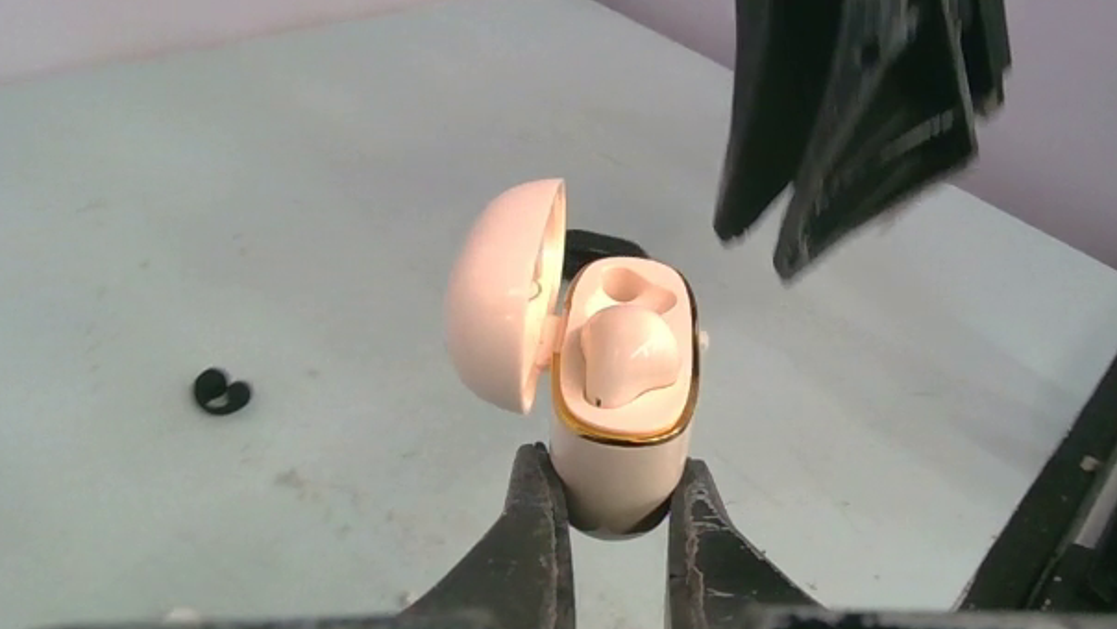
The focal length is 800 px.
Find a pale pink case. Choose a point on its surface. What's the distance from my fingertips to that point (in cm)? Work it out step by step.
Where the fingertips would meet: at (632, 472), depth ≈ 14.9 cm
Pale pink case: at (614, 343), depth ≈ 11.2 cm
Ahead = object depth − fingertip depth = 11.2 − 14.9 = -3.7 cm
Right of the fingertips ≈ -0.2 cm
Down from the fingertips ≈ -2.2 cm
Distance = √(ahead² + right² + down²) = √((-3.7)² + (-0.2)² + (-2.2)²) = 4.3 cm
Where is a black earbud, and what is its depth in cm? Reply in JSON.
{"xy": [222, 394], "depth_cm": 39.7}
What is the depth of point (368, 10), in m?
0.759
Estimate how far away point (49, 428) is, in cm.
36.8
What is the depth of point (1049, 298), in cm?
60.9
